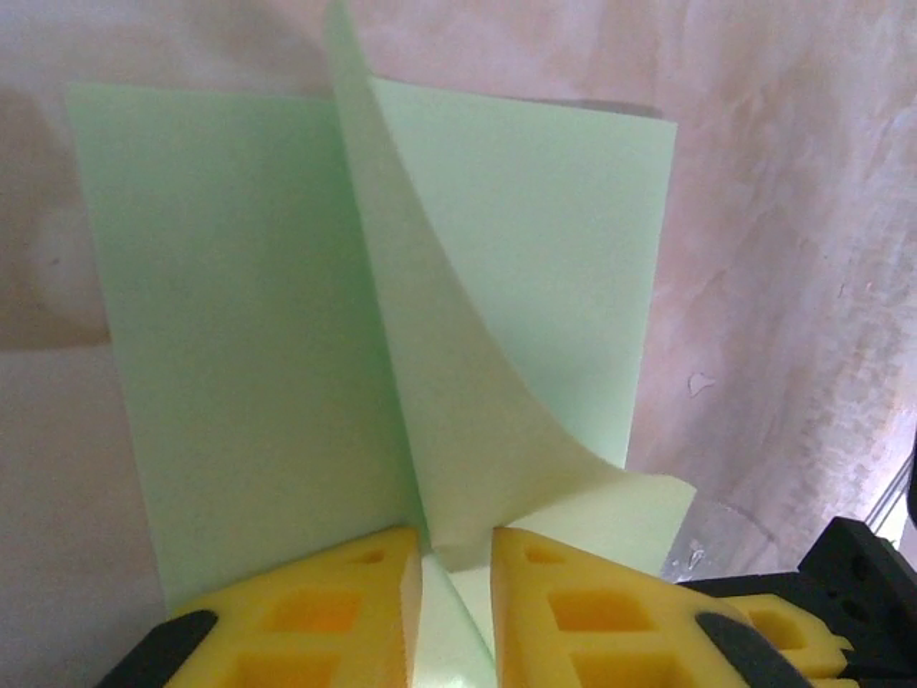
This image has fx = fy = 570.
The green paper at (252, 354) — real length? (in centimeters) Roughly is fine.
6 cm
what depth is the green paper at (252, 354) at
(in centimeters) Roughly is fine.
7 cm
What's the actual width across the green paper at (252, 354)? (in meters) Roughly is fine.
0.03 m
